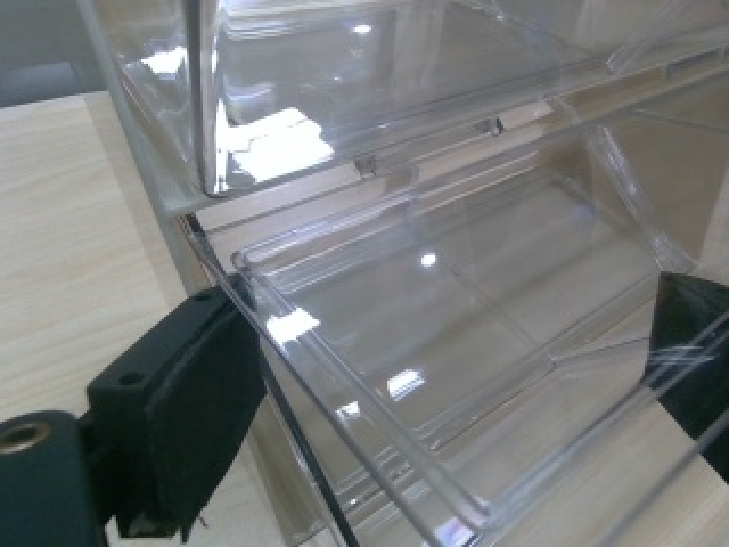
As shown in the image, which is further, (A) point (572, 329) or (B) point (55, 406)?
(A) point (572, 329)

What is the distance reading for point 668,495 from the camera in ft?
0.609

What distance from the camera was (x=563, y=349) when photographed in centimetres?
23.3

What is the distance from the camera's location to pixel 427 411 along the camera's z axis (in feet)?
0.686

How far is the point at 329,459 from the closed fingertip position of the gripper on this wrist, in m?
0.110

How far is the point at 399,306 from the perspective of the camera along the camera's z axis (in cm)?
24.6

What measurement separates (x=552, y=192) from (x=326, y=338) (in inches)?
7.19

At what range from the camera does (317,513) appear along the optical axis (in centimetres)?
18.1

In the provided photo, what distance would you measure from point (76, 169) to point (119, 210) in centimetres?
5.3

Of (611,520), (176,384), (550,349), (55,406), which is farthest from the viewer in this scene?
(550,349)

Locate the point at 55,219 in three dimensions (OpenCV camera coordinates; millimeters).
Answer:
(-169, -30, 287)

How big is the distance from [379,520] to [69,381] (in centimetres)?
14.2

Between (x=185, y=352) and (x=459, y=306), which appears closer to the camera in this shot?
(x=185, y=352)

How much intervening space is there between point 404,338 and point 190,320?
0.160 metres

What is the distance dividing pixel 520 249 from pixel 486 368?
0.281 feet

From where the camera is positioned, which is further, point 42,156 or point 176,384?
point 42,156

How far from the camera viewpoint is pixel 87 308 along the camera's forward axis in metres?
0.245

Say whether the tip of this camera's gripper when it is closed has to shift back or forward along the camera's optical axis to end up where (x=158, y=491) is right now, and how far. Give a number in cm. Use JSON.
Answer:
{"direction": "back", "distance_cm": 4.4}

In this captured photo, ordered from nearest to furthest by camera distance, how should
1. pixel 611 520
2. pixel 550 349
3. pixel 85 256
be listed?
pixel 611 520, pixel 550 349, pixel 85 256

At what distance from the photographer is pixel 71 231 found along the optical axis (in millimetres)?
280

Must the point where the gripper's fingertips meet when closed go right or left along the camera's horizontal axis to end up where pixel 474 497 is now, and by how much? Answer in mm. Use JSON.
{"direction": "right", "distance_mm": 23}

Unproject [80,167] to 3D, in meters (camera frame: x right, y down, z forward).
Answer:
(-0.174, -0.066, 0.319)

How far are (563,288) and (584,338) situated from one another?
0.033m

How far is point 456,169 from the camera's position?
322mm

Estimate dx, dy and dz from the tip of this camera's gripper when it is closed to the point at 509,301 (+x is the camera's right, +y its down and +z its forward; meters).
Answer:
(0.056, 0.007, 0.139)

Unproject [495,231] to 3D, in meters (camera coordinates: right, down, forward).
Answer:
(0.078, -0.025, 0.287)

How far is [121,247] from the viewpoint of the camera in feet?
0.897
